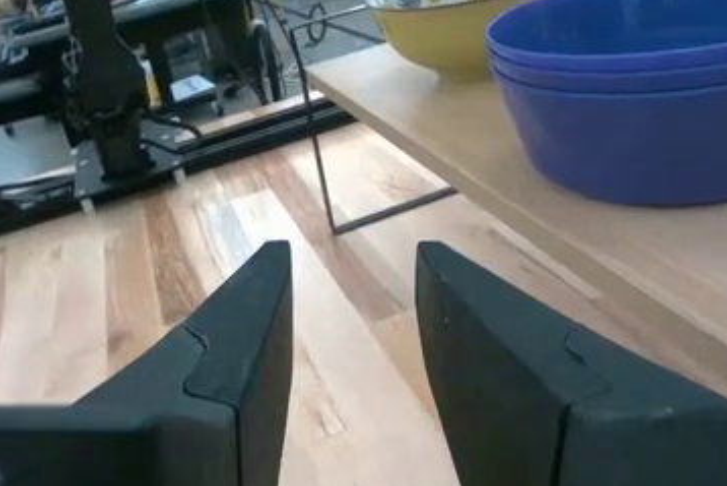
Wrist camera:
gripper pushed 10 inches where it points... still short of the top blue bowl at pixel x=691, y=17? Answer yes or no.
no
So is the top blue bowl left of the fingers, or right of them?
I'm going with right.
As the gripper's camera sees it, which way, up or down, to aim at the top blue bowl?
Shift up.
